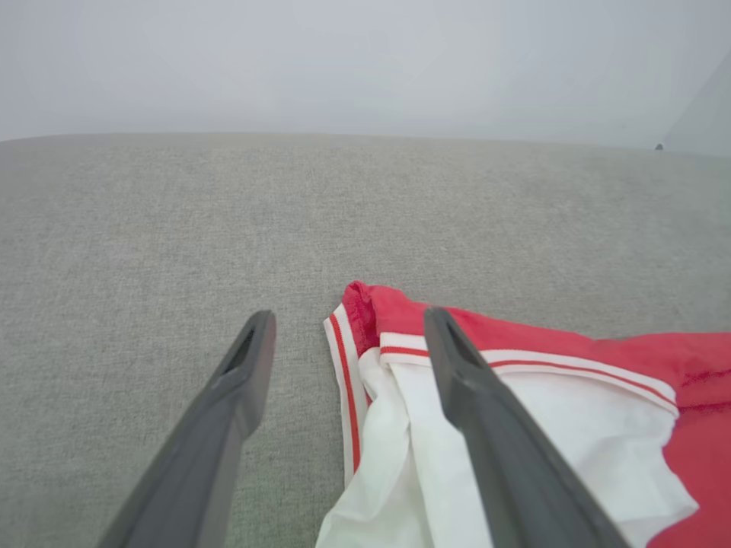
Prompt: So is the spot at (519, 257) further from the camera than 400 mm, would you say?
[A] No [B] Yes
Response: A

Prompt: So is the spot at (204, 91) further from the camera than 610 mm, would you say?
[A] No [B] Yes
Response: A

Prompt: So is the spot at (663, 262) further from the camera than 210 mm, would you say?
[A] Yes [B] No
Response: A

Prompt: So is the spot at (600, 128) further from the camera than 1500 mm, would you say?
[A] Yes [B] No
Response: B

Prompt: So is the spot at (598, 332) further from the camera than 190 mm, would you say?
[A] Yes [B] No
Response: A

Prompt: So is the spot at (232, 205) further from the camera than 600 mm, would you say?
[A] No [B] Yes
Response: A

